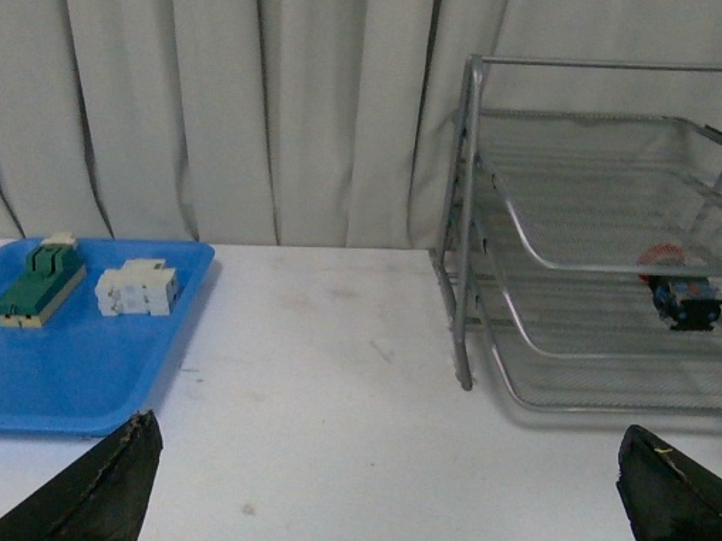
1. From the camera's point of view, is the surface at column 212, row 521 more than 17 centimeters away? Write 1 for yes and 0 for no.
1
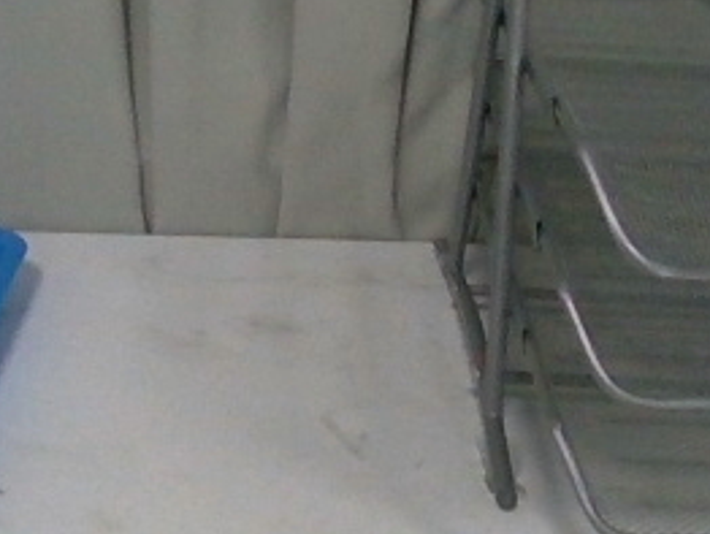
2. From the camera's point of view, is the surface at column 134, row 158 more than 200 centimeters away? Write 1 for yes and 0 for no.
0
